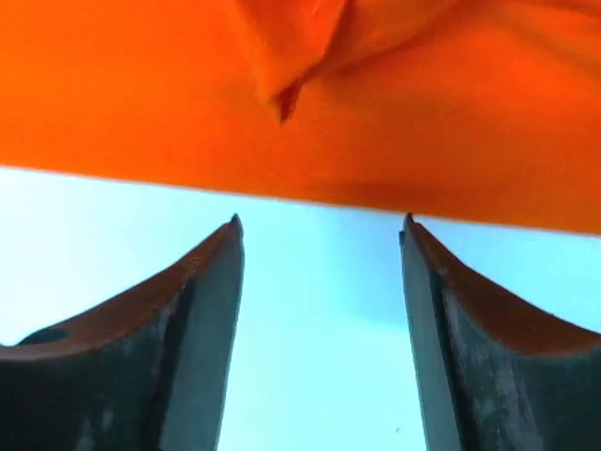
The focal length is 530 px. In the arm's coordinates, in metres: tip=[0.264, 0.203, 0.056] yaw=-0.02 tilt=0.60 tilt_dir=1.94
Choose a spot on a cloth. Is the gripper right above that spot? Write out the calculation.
Cloth: at (516, 31)
Going straight down, the gripper lands at: (354, 181)
Gap right in the picture ≈ 0.051 m
Gap up in the picture ≈ 0.053 m
Picture right, in the arm's axes = (cos(yaw), sin(yaw)) = (cos(-0.02), sin(-0.02)) = (1.000, -0.020)
Picture up, in the arm's axes = (-sin(yaw), cos(yaw)) = (0.020, 1.000)
Move = gap right · picture right + gap up · picture up = 0.051 · (1.000, -0.020) + 0.053 · (0.020, 1.000) = (0.052, 0.052) m
Target = tip + move = (0.264, 0.203) + (0.052, 0.052) = (0.316, 0.255) m
Distance to move = √(0.052² + 0.052²) = 0.074 m
Lined up (within 0.02 m)? 0.074 ≥ 0.02, so no
